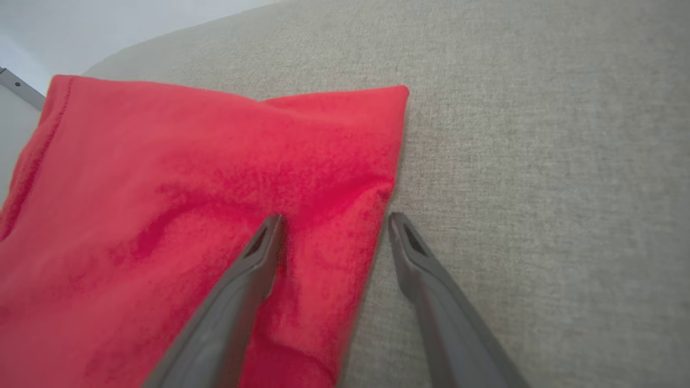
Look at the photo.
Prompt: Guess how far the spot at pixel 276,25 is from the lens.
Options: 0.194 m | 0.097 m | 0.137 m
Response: 0.194 m

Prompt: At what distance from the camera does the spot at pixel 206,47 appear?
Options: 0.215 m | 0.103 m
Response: 0.215 m

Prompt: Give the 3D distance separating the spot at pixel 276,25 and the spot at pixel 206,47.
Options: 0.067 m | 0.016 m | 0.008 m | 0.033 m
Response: 0.067 m

